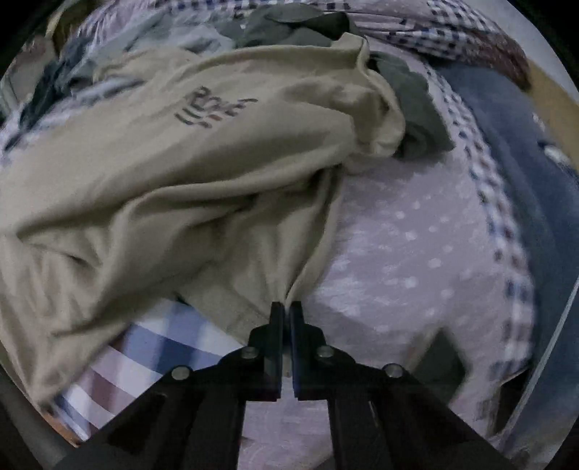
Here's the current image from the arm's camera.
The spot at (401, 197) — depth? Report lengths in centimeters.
roughly 18.5 cm
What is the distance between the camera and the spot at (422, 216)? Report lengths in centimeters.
roughly 17.9 cm
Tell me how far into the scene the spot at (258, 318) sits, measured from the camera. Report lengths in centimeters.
roughly 12.5 cm
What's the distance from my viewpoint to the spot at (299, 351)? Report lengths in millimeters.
roughly 81 mm
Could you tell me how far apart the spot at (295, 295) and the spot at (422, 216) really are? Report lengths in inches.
roughly 5.7 in
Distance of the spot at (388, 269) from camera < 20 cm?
yep
